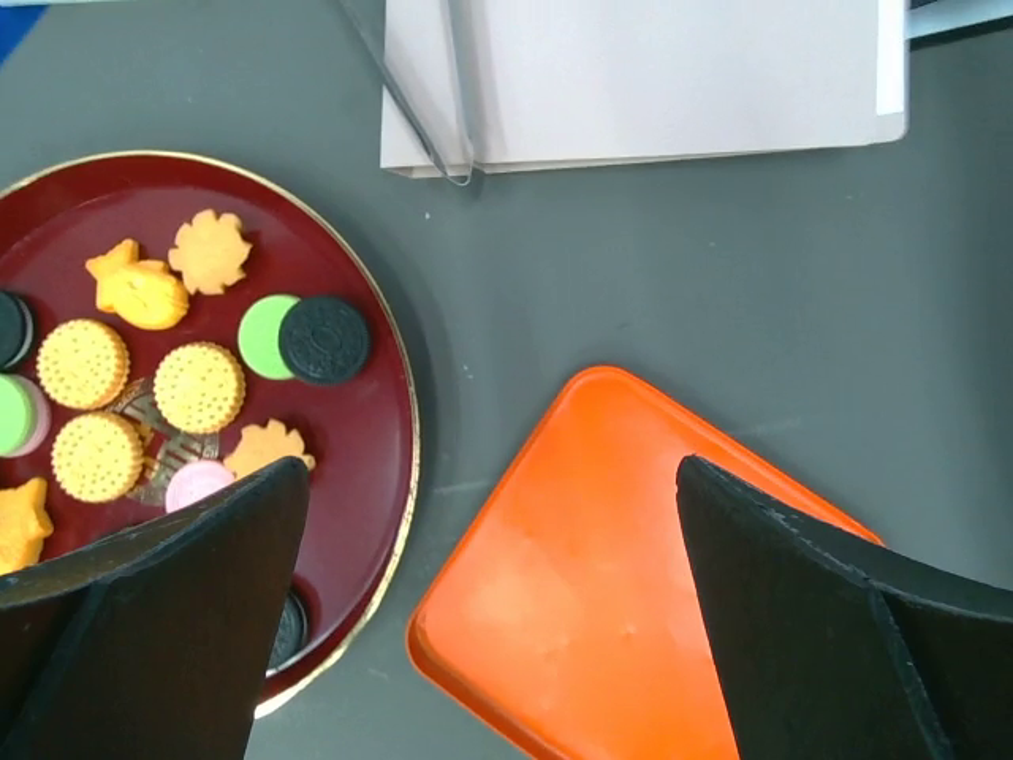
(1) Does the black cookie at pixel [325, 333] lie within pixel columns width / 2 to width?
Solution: no
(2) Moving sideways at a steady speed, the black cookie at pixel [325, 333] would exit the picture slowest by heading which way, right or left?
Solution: right
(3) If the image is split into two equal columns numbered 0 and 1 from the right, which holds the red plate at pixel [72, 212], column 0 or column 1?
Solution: column 1
